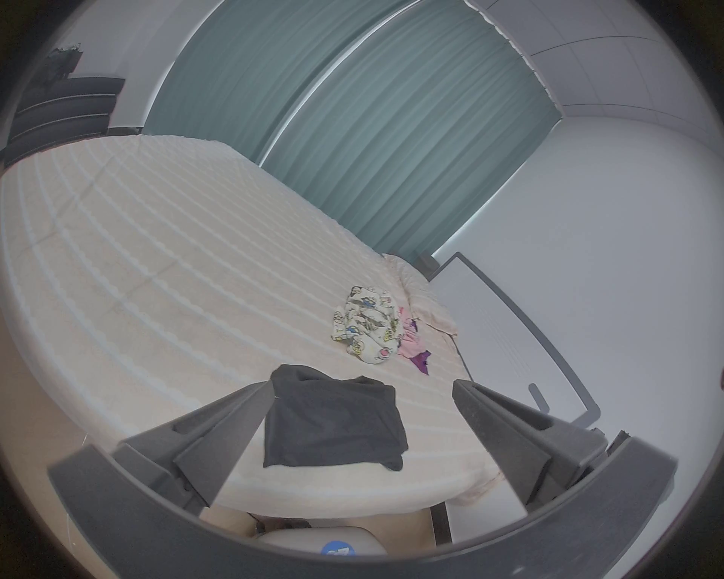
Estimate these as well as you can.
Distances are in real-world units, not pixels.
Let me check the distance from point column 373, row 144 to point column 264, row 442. approximately 180.8 cm
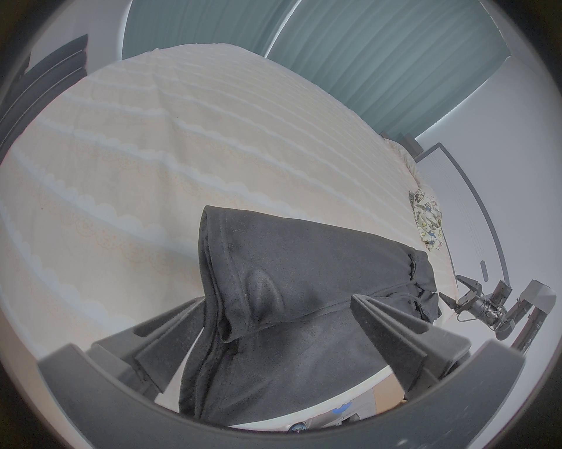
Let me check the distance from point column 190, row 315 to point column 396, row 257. approximately 31.6 cm
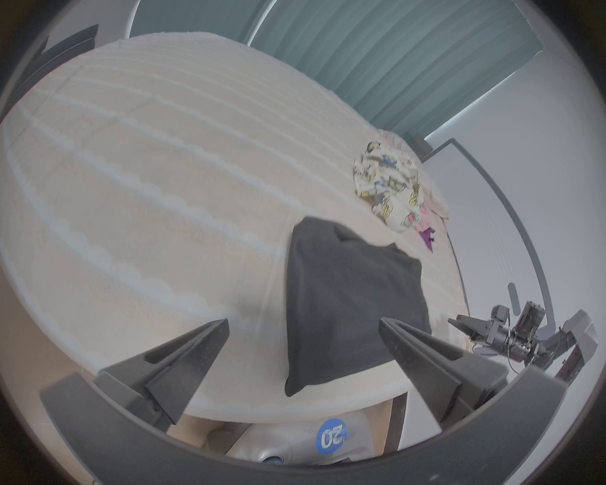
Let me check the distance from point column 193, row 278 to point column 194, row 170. approximately 11.9 cm
